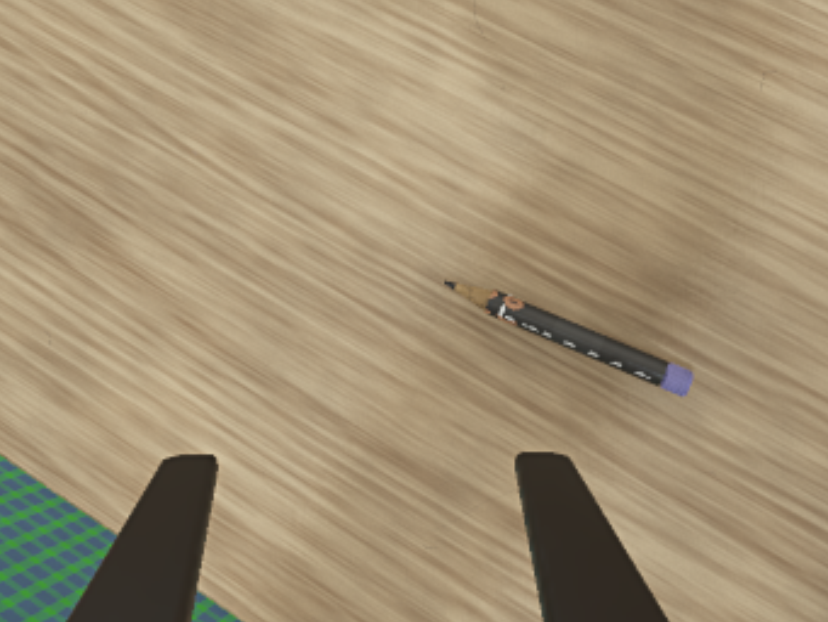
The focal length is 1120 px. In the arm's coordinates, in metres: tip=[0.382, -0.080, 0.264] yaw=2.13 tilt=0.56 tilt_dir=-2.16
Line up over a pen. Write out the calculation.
Pen: at (579, 338)
Spot straight below the gripper: (550, 334)
Gap right in the picture ≈ 0.011 m
Gap up in the picture ≈ -0.002 m
Picture right, in the arm's axes = (cos(yaw), sin(yaw)) = (cos(2.13), sin(2.13)) = (-0.531, 0.848)
Picture up, in the arm's axes = (-sin(yaw), cos(yaw)) = (-0.848, -0.531)
Move = gap right × picture right + gap up × picture up = 0.011 × (-0.531, 0.848) + (-0.002) × (-0.848, -0.531) = (-0.004, 0.010) m
Goal = tip + move = (0.382, -0.080) + (-0.004, 0.010) = (0.378, -0.070) m
Length of the move = √((-0.004)² + 0.010²) = 0.011 m
Lined up already (within 0.02 m)? 0.011 < 0.02, so yes
